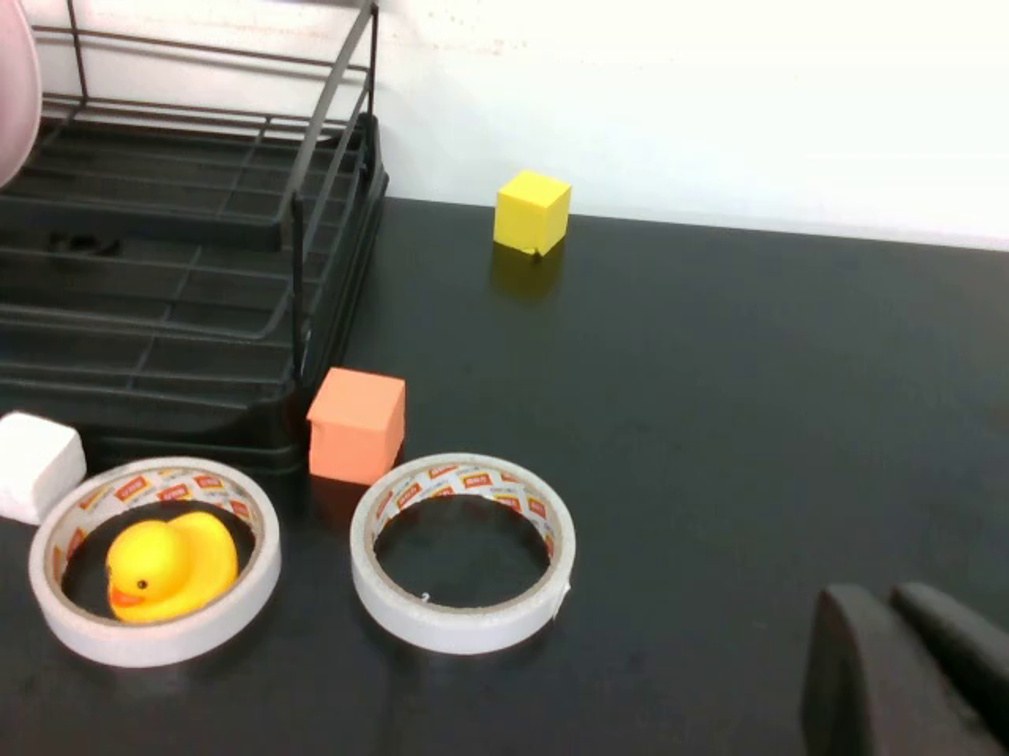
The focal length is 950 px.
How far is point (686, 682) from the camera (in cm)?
37.8
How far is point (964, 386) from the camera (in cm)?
53.9
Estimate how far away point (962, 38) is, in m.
0.59
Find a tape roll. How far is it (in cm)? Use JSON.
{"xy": [429, 626], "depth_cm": 37.0}
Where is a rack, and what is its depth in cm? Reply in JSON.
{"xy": [145, 274], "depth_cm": 52.8}
